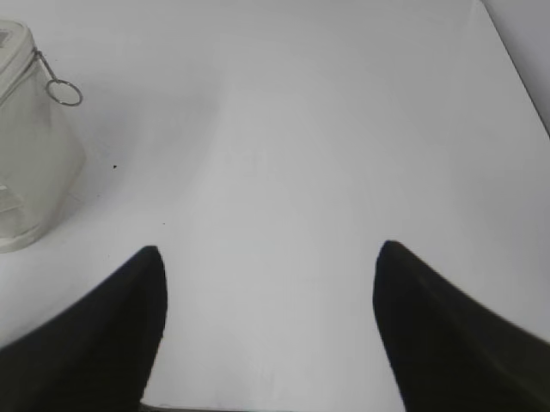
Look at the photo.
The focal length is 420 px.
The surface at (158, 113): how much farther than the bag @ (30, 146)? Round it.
13 cm

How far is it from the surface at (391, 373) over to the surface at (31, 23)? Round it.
59 cm

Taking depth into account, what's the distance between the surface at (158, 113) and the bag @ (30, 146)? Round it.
15 cm

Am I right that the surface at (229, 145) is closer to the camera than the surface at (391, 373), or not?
no

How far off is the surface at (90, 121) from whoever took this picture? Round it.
45 cm

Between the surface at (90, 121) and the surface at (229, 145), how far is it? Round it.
15 cm

